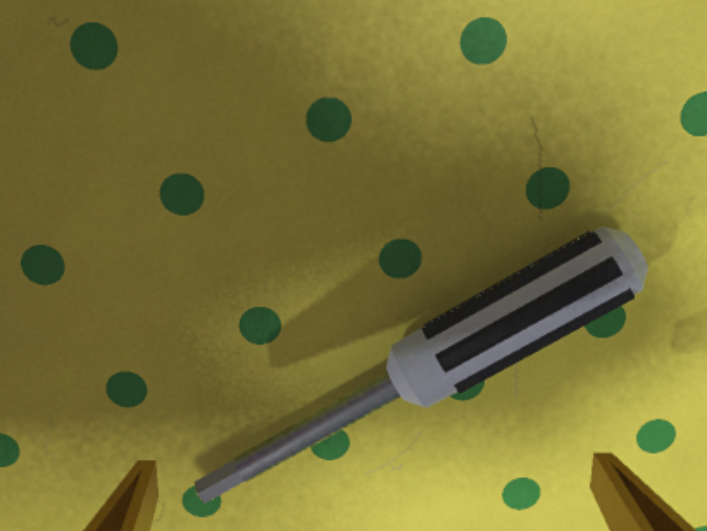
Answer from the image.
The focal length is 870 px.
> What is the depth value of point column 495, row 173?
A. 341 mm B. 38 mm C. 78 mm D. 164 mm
D
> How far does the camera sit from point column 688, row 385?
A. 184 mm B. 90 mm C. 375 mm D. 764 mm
A
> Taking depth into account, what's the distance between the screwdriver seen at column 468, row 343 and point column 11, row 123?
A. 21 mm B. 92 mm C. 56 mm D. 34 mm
B
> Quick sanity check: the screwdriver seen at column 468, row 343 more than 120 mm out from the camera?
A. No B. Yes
B
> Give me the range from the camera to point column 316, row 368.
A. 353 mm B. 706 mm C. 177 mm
C
